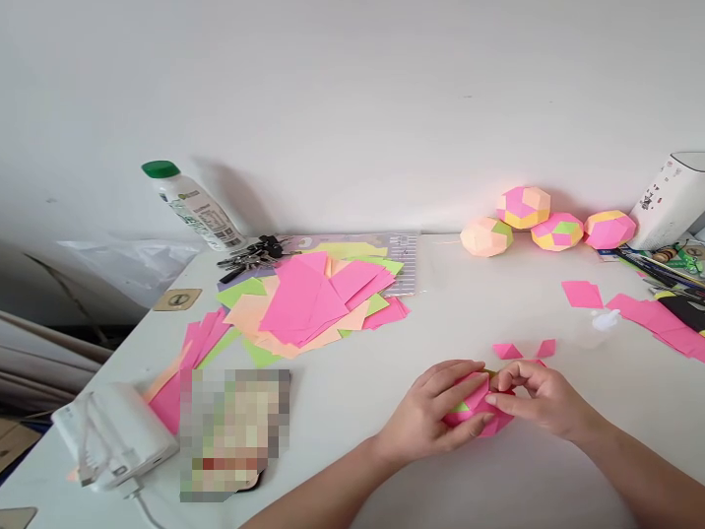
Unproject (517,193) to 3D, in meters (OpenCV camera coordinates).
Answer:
(0.270, -0.164, 0.492)

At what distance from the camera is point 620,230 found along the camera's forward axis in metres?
0.451

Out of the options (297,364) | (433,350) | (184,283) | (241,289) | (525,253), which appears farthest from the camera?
(184,283)

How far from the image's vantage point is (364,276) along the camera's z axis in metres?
0.573

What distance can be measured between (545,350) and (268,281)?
477 mm

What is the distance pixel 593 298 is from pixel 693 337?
157 mm

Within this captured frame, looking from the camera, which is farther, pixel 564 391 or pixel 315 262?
pixel 315 262

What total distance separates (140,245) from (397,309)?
1.709 feet

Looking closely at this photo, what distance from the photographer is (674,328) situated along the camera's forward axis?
0.337m

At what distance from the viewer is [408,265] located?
583mm

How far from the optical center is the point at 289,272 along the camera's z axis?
0.623m

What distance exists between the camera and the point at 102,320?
1.082 meters

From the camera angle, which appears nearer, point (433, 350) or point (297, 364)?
point (433, 350)

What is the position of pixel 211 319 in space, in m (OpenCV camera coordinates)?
(-0.203, 0.115, 0.576)

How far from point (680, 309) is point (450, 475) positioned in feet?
1.512

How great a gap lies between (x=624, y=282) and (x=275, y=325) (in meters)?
0.583

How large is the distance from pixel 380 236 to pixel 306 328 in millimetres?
289

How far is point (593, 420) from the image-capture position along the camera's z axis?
207mm

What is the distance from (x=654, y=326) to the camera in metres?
0.349

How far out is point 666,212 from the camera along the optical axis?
404 millimetres

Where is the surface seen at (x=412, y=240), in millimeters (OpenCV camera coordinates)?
(117, -66, 635)

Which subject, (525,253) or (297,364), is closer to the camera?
(297,364)

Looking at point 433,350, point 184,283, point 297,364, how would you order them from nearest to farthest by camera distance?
point 433,350 < point 297,364 < point 184,283
